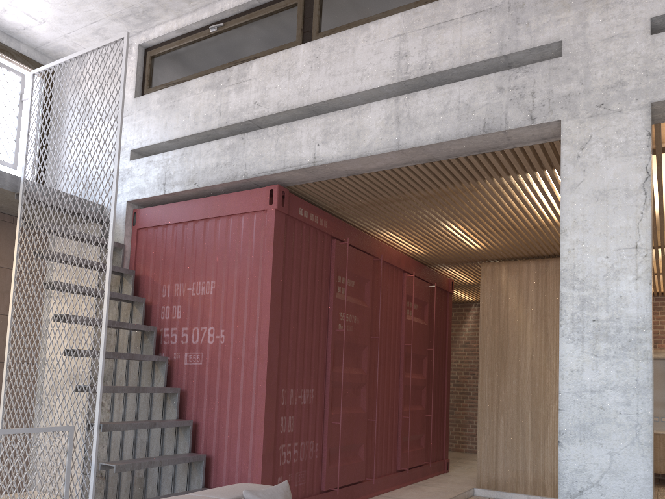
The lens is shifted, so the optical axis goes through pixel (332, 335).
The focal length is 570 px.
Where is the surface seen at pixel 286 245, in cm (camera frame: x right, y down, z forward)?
(-43, -83, 532)

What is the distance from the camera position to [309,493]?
5619mm

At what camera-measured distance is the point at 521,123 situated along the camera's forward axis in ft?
13.0

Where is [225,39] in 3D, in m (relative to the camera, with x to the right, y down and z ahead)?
(-1.06, -2.93, 5.64)

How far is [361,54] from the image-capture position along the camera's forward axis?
469 centimetres

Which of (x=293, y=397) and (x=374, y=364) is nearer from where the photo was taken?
(x=293, y=397)

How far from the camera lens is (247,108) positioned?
17.3 feet

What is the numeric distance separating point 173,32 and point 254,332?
3.37m

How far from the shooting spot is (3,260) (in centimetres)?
607

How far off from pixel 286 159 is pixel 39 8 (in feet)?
10.7

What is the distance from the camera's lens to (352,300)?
20.9 ft

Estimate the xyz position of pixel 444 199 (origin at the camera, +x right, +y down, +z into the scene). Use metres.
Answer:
(1.10, -1.34, 5.62)

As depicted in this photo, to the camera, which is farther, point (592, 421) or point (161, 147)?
point (161, 147)

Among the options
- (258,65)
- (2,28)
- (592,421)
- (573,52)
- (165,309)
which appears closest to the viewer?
(592,421)

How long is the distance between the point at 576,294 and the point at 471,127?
1444 mm

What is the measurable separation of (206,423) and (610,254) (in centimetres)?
366

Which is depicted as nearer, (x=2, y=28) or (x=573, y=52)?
(x=573, y=52)

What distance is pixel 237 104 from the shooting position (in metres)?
5.34

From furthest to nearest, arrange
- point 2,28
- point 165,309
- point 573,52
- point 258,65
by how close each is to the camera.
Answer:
point 2,28 → point 165,309 → point 258,65 → point 573,52

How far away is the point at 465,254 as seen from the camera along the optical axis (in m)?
7.82

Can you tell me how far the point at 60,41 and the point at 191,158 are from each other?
2.44m

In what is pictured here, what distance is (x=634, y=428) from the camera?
343cm

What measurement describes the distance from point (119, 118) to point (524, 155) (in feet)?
10.7
